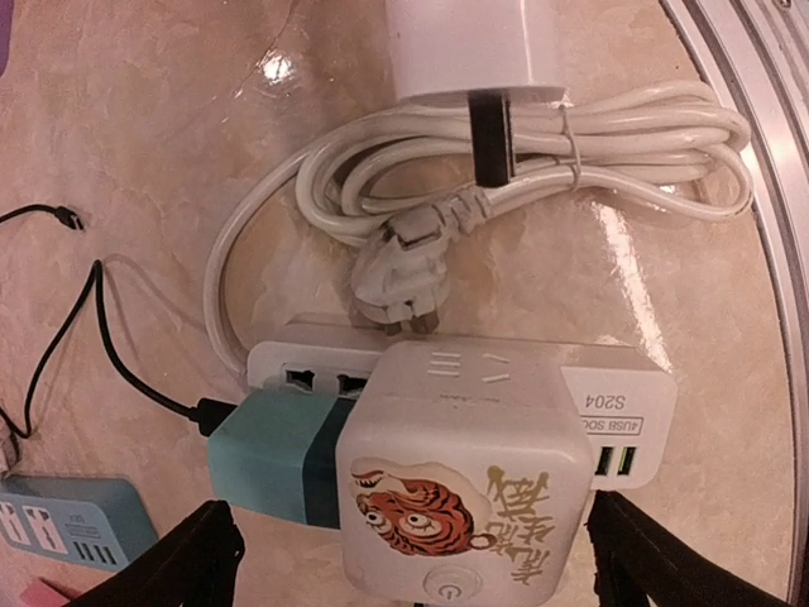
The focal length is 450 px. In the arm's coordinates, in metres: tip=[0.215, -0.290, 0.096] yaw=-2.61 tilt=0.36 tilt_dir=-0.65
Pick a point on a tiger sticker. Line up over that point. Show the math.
Tiger sticker: pixel (422, 508)
Going straight down, the gripper lands at: (411, 525)
Error right in the image: about 0.003 m
Error up in the image: about 0.007 m
Image right, in the arm's axes = (cos(yaw), sin(yaw)) = (cos(-2.61), sin(-2.61)) = (-0.862, -0.507)
Image up, in the arm's axes = (-sin(yaw), cos(yaw)) = (0.507, -0.862)
Move = error right * image right + error up * image up = 0.003 * (-0.862, -0.507) + 0.007 * (0.507, -0.862) = (0.001, -0.008) m
Target = tip + move = (0.215, -0.290) + (0.001, -0.008) = (0.216, -0.298) m
Length of the move = sqrt(0.001^2 + (-0.008)^2) = 0.008 m
Lined up already (within 0.02 m)? 0.008 < 0.02, so yes
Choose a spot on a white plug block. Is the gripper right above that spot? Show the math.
White plug block: pixel (464, 452)
Going straight down, the gripper lands at: (411, 525)
Error right in the image: about 0.012 m
Error up in the image: about 0.022 m
Image right, in the arm's axes = (cos(yaw), sin(yaw)) = (cos(-2.61), sin(-2.61)) = (-0.862, -0.507)
Image up, in the arm's axes = (-sin(yaw), cos(yaw)) = (0.507, -0.862)
Move = error right * image right + error up * image up = 0.012 * (-0.862, -0.507) + 0.022 * (0.507, -0.862) = (0.001, -0.025) m
Target = tip + move = (0.215, -0.290) + (0.001, -0.025) = (0.216, -0.315) m
Length of the move = sqrt(0.001^2 + (-0.025)^2) = 0.025 m
Lined up (within 0.02 m)? 0.025 >= 0.02, so no
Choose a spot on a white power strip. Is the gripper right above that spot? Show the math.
White power strip: pixel (625, 397)
Going straight down, the gripper lands at: (411, 525)
Error right in the image: about 0.068 m
Error up in the image: about 0.011 m
Image right, in the arm's axes = (cos(yaw), sin(yaw)) = (cos(-2.61), sin(-2.61)) = (-0.862, -0.507)
Image up, in the arm's axes = (-sin(yaw), cos(yaw)) = (0.507, -0.862)
Move = error right * image right + error up * image up = 0.068 * (-0.862, -0.507) + 0.011 * (0.507, -0.862) = (-0.053, -0.044) m
Target = tip + move = (0.215, -0.290) + (-0.053, -0.044) = (0.162, -0.334) m
Length of the move = sqrt((-0.053)^2 + (-0.044)^2) = 0.069 m
Lined up (within 0.02 m)? 0.069 >= 0.02, so no
